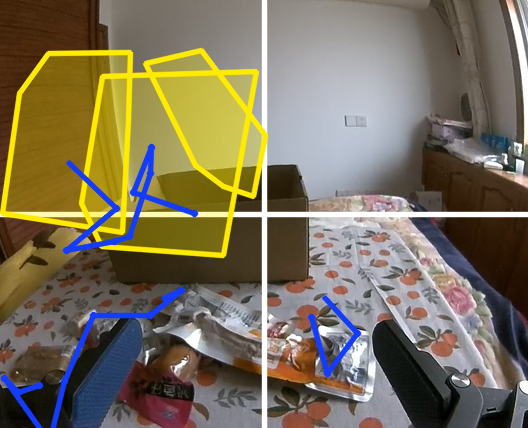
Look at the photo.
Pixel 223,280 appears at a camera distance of 39.2cm.
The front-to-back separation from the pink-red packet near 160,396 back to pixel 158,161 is 203.9cm.
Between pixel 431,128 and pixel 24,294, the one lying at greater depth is pixel 431,128.
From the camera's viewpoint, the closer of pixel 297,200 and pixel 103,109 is pixel 297,200.
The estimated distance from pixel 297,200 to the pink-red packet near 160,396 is 26.7cm.
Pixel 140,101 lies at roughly 205.1cm from the camera.
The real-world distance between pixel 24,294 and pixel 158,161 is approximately 189.3cm.
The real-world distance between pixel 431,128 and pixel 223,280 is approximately 220.6cm.
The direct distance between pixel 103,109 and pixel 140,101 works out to 104.4cm.
